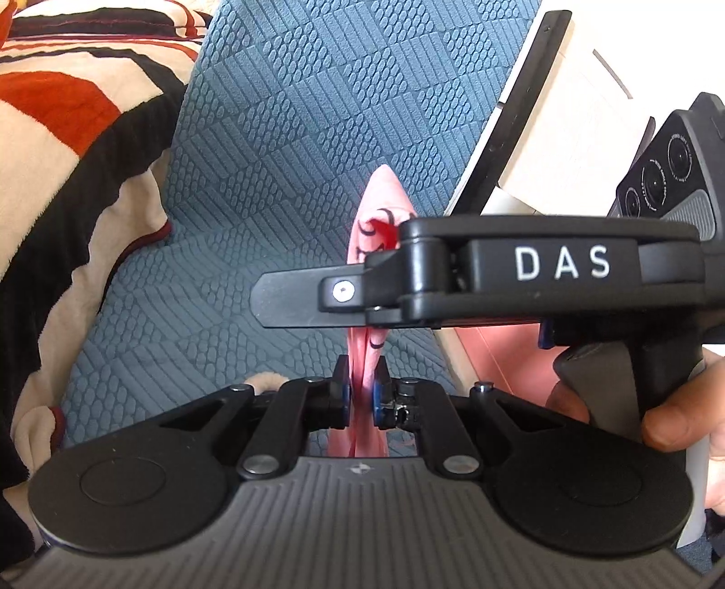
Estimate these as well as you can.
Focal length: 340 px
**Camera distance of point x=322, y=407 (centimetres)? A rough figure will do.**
9cm

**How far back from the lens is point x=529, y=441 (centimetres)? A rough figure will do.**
6cm

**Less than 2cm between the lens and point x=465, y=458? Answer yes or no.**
no

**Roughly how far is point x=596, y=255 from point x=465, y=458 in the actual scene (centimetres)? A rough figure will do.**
5cm

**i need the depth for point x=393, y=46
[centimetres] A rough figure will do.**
32cm

